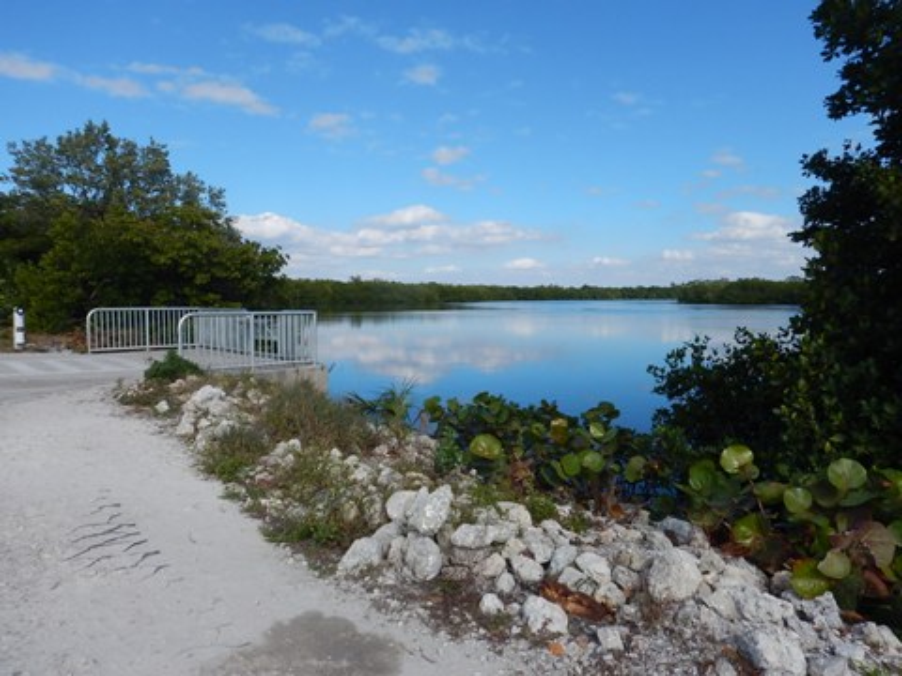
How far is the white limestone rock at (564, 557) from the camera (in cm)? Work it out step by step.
Edge pixels: (569, 543), (555, 574)
Actual size ≈ 18.4 cm
Size in the image = sqrt((569 - 555)^2 + (574 - 543)^2) = 34 px
Focal length ≈ 630 px
Distance = focal length * actual size / size in the image = 630 * 18.4 / 34 = 340.9 cm
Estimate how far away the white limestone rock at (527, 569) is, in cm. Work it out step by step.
Edge pixels: (512, 569), (544, 569)
Actual size ≈ 17.2 cm
Size in the image = 544 - 512 = 32 px
Distance = focal length * actual size / size in the image = 630 * 17.2 / 32 = 338.6 cm
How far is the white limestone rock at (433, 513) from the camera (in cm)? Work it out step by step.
Edge pixels: (424, 489), (424, 536)
Actual size ≈ 28.0 cm
Size in the image = 536 - 489 = 47 px
Distance = focal length * actual size / size in the image = 630 * 28.0 / 47 = 375.3 cm
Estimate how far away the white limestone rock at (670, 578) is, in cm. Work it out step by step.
Edge pixels: (645, 576), (702, 576)
Actual size ≈ 28.1 cm
Size in the image = 702 - 645 = 57 px
Distance = focal length * actual size / size in the image = 630 * 28.1 / 57 = 310.6 cm
